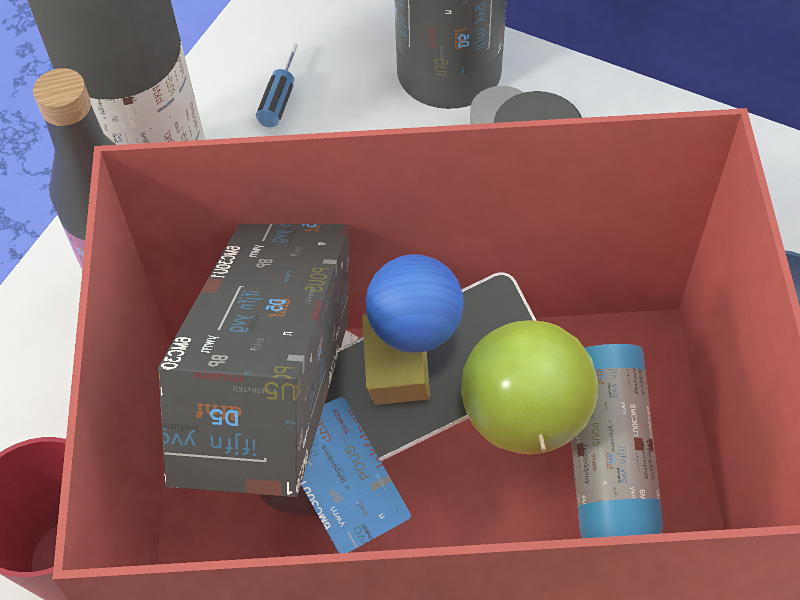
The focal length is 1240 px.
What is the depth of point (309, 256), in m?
0.741
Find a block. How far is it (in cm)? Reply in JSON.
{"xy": [393, 371], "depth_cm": 73.3}
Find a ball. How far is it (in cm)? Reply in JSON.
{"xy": [414, 303], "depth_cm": 68.9}
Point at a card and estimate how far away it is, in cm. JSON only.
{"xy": [349, 482], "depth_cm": 74.5}
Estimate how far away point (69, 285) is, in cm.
93.0
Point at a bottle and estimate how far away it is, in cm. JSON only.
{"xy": [617, 450], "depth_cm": 74.3}
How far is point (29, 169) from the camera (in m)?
2.184
